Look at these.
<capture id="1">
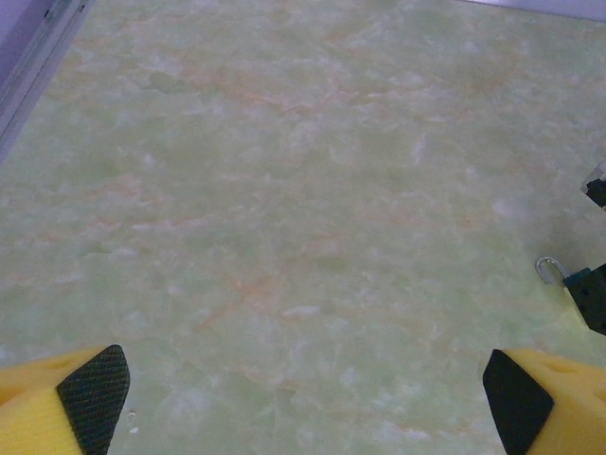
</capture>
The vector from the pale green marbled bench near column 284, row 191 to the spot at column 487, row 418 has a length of 0.250 m.
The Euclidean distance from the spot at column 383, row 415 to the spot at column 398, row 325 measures 0.069 m.
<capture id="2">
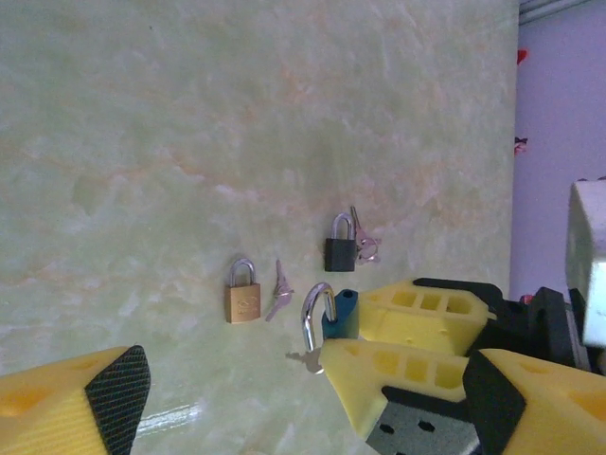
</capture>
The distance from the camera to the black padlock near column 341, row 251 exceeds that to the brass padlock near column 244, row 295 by 0.065 m.
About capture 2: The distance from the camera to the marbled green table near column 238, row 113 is 0.259 m.
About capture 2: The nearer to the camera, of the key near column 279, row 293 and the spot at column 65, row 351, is the spot at column 65, row 351.
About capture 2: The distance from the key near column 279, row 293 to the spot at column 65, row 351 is 0.140 m.
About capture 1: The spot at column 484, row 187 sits 0.367 m from the camera.
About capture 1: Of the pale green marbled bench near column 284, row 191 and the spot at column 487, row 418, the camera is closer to the spot at column 487, row 418.
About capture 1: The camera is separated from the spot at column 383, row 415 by 0.278 m.
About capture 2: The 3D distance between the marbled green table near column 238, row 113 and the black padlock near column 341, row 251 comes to 0.138 m.
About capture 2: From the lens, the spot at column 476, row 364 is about 0.091 m away.
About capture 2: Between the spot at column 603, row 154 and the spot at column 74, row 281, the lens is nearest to the spot at column 74, row 281.
